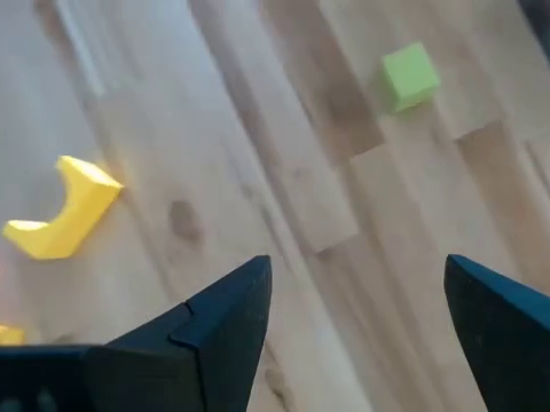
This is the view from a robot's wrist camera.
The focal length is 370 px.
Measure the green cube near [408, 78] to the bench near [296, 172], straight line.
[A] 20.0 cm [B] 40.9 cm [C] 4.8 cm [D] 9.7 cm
[D] 9.7 cm

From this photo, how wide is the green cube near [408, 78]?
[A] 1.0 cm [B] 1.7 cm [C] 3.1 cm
[C] 3.1 cm

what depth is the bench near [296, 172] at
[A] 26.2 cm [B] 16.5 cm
[A] 26.2 cm

